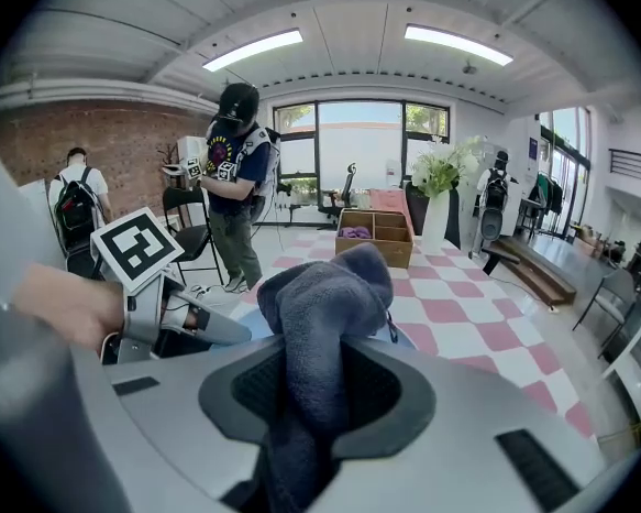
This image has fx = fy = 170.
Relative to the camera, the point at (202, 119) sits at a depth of 224.7 centimetres.
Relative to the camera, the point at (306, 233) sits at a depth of 65.5 centimetres.
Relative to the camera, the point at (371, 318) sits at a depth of 9.6 centimetres.
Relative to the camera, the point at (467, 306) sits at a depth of 25.9 centimetres.
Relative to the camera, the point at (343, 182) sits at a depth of 314.2 centimetres.
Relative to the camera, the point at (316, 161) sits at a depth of 308.2 centimetres.
